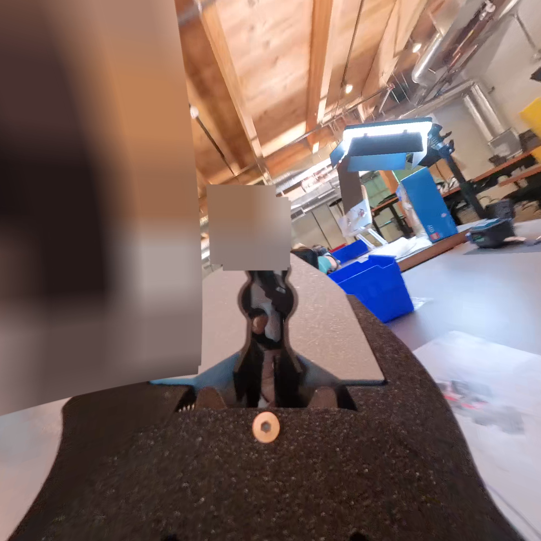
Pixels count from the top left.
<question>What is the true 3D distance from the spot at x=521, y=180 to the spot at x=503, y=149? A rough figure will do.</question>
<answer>About 1.0 metres.</answer>
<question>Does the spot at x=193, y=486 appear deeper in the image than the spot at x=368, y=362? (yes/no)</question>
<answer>No.</answer>
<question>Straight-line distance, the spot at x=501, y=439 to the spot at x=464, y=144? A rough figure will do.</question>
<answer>About 6.6 metres.</answer>
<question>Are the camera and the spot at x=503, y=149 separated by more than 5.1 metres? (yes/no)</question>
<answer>No.</answer>
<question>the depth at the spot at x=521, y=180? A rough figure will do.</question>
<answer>About 2.3 metres.</answer>
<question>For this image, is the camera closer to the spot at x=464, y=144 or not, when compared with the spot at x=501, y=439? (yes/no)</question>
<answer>No.</answer>
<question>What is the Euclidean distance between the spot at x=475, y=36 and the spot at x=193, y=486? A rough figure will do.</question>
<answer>About 6.0 metres.</answer>
